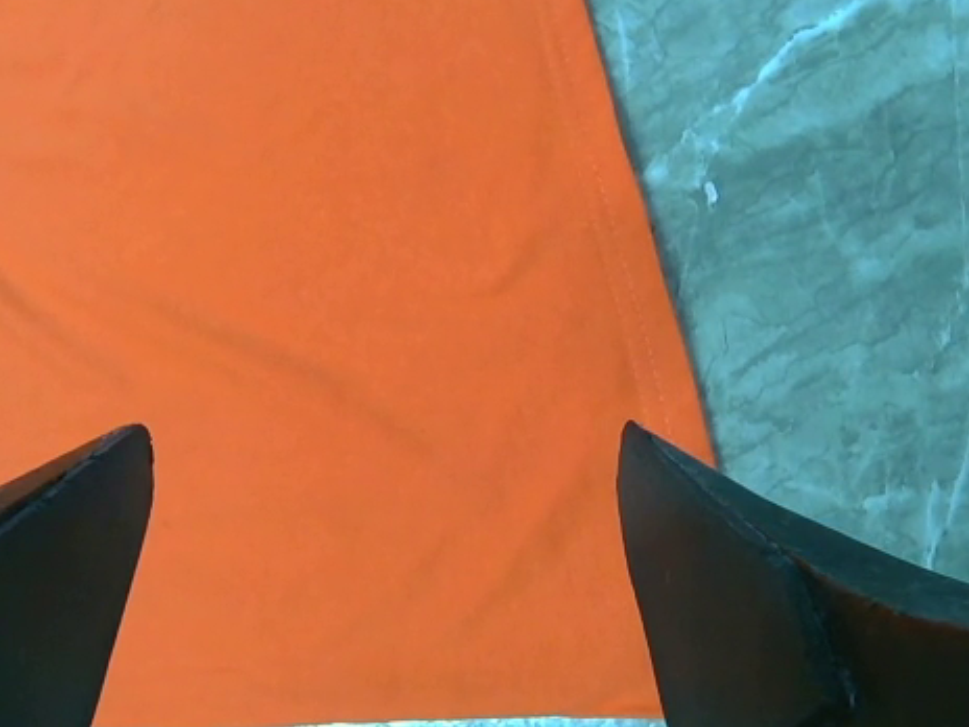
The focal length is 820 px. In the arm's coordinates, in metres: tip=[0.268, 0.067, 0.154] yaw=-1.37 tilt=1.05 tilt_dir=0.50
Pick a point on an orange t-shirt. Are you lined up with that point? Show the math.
Orange t-shirt: pixel (218, 147)
Spot straight below the gripper: (599, 437)
Gap right in the image ≈ -0.164 m
Gap up in the image ≈ 0.125 m
Image right, in the arm's axes = (cos(yaw), sin(yaw)) = (cos(-1.37), sin(-1.37)) = (0.199, -0.980)
Image up, in the arm's axes = (-sin(yaw), cos(yaw)) = (0.980, 0.199)
Move = gap right × image right + gap up × image up = -0.164 × (0.199, -0.980) + 0.125 × (0.980, 0.199) = (0.090, 0.186) m
New position = tip + move = (0.268, 0.067) + (0.090, 0.186) = (0.358, 0.253) m
Distance to move = √(0.090² + 0.186²) = 0.207 m
Lined up (within 0.02 m)? 0.207 ≥ 0.02, so no
